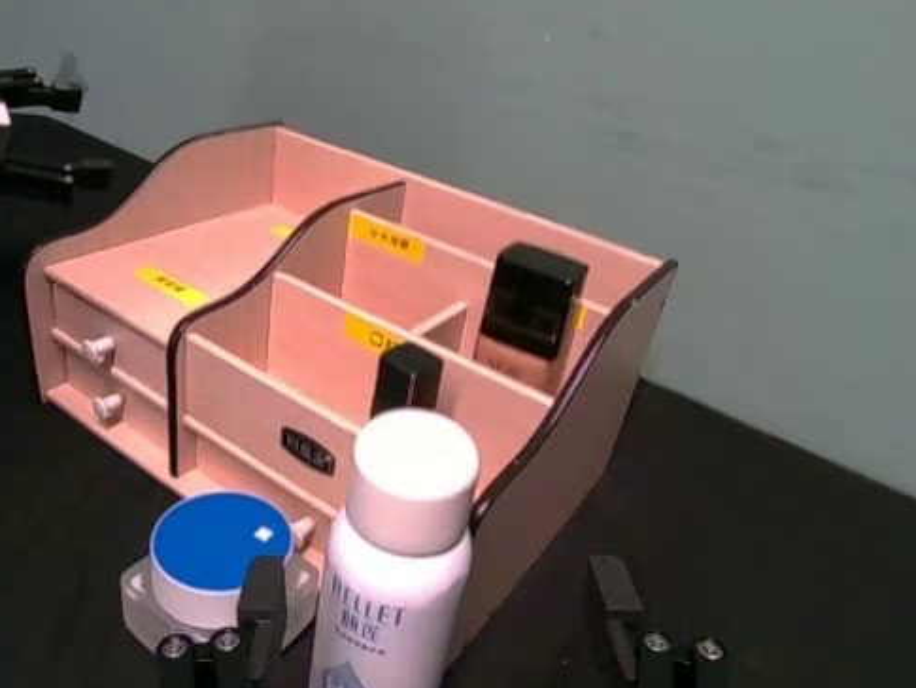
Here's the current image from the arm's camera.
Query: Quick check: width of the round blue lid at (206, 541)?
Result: 5.2 cm
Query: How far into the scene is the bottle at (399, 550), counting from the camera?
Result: 20.3 cm
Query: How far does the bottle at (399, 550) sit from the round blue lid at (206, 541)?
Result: 11.1 cm
